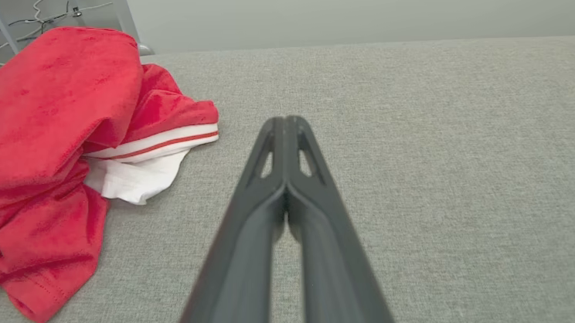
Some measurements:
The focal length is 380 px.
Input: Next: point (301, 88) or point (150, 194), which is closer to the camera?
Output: Point (301, 88) and point (150, 194) differ in depth, and the closer of them is point (150, 194).
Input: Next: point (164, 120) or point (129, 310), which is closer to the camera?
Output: Point (164, 120) and point (129, 310) differ in depth, and the closer of them is point (129, 310).
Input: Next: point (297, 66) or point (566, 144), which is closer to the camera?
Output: Point (297, 66) and point (566, 144) differ in depth, and the closer of them is point (566, 144).
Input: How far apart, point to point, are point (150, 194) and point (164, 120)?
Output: The Euclidean distance from point (150, 194) to point (164, 120) measures 58mm.
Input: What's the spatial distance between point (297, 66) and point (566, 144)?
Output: As the crow flies, point (297, 66) to point (566, 144) is 245mm.
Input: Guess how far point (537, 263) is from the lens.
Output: The estimated depth of point (537, 263) from the camera is 234mm.
